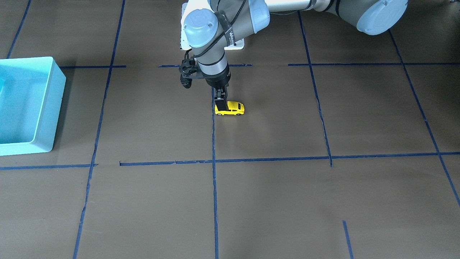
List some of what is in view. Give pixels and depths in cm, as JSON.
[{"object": "turquoise plastic bin", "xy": [32, 89], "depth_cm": 91.1}]
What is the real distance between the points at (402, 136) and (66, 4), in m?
1.479
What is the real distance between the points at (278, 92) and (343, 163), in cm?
34.7
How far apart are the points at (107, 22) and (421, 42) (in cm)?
137.8
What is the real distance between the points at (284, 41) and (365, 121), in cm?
45.9
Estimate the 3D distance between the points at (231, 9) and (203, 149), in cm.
45.5
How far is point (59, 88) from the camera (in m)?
0.884
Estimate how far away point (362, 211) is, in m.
0.785
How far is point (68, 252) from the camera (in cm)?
70.3
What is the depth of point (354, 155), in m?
0.863
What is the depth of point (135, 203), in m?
0.768
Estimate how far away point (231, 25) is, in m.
0.549
